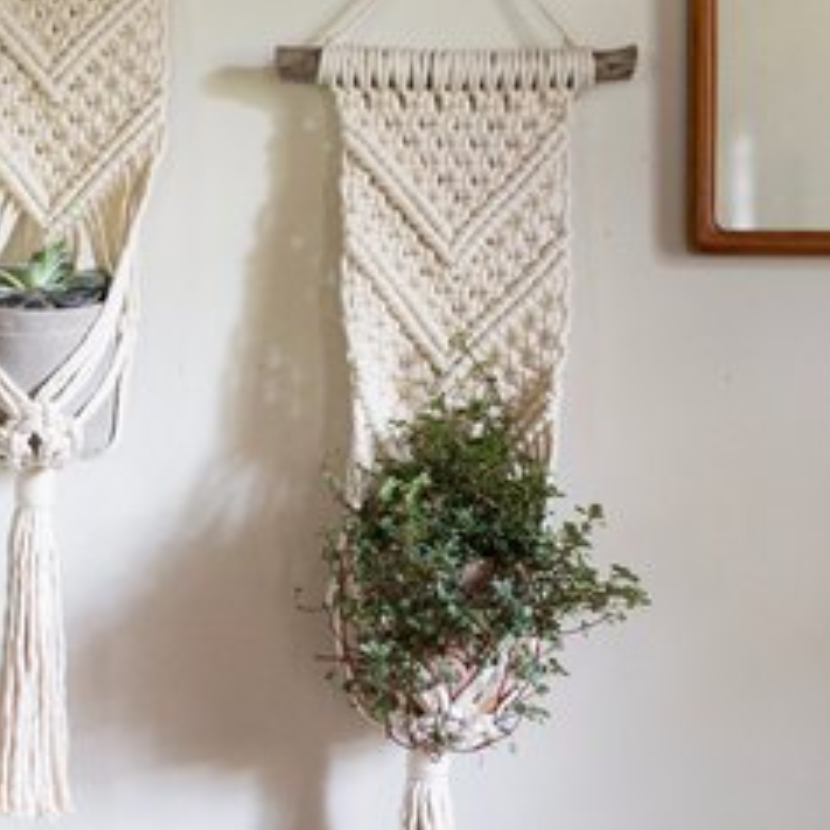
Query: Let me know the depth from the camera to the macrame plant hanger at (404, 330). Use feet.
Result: 4.2 feet
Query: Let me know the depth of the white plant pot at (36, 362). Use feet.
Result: 4.0 feet
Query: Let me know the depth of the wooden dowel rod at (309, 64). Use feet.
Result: 4.2 feet
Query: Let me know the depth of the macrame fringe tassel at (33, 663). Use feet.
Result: 4.0 feet
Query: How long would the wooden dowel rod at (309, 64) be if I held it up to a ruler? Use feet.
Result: 0.8 feet
